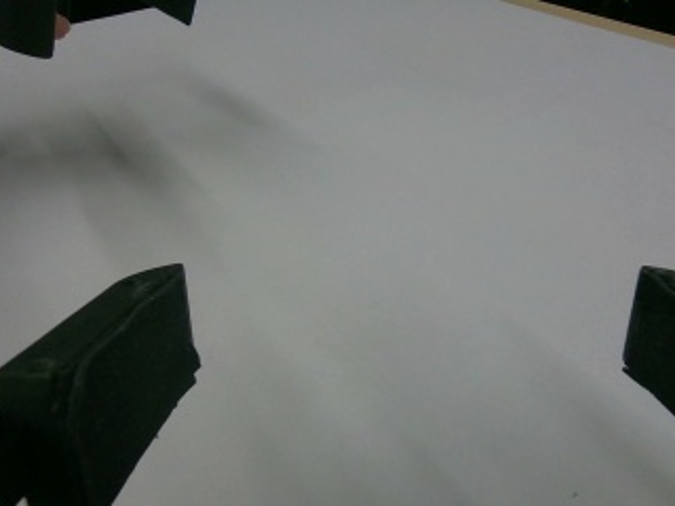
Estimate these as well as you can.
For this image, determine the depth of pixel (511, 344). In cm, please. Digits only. 16.2
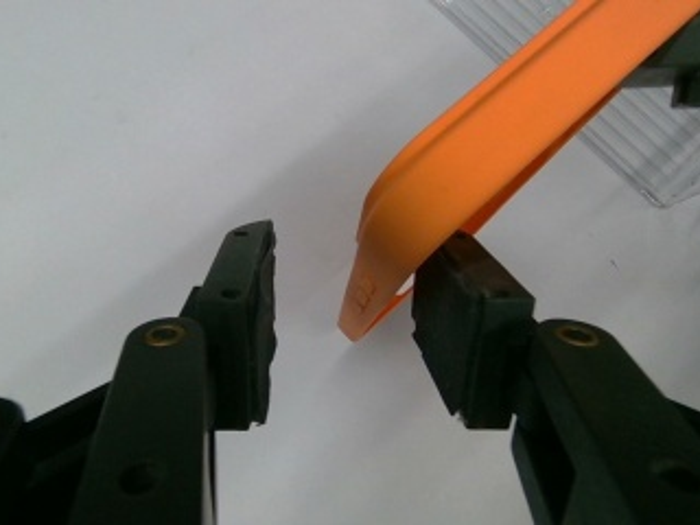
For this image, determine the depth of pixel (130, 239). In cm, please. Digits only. 23.9
